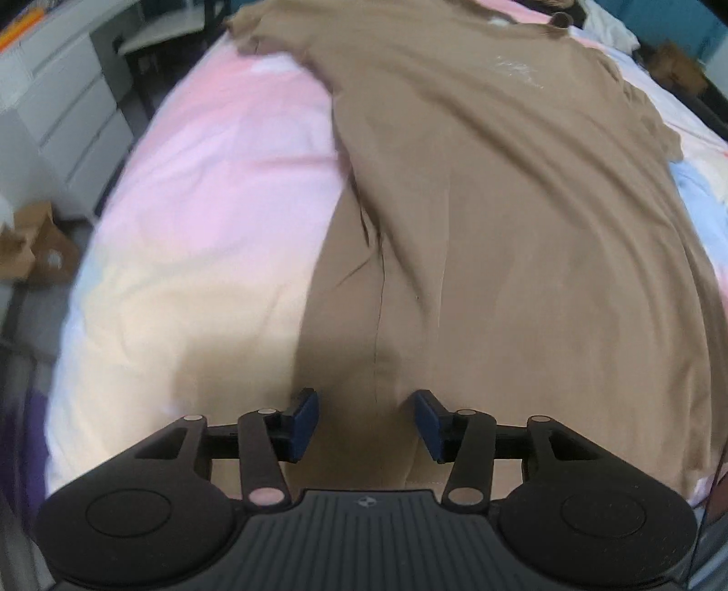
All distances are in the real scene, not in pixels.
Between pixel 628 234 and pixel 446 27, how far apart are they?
31.3 centimetres

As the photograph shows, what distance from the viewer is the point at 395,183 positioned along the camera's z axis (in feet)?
0.614

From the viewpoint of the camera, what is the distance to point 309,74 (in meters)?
0.240

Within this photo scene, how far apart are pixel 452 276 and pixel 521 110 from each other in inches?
7.35

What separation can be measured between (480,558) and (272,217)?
18.3 cm

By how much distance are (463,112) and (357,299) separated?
17.7 centimetres

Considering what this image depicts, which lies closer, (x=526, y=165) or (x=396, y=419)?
(x=396, y=419)

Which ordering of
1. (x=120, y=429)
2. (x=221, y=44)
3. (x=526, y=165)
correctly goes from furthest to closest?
(x=221, y=44)
(x=526, y=165)
(x=120, y=429)

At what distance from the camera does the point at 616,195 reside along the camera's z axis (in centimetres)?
20.9

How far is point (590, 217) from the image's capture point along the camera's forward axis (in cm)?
19.6

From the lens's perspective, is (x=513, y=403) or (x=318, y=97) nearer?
(x=513, y=403)

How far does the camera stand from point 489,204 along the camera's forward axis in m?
0.186

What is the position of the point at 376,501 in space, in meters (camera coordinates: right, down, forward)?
(0.002, 0.036, 0.060)

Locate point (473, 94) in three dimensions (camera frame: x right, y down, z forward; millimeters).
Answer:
(89, -182, 228)

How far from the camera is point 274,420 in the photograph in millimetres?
101

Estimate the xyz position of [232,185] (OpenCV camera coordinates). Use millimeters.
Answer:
(-81, -80, 188)

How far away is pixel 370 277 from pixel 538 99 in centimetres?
25.1

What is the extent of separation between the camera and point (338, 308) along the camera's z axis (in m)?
0.162

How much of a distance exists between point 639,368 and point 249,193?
0.269 m

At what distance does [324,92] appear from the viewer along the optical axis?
231 mm

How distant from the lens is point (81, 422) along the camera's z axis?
13.3 centimetres

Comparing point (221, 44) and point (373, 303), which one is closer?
point (373, 303)

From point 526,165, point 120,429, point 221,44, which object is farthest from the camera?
point 221,44
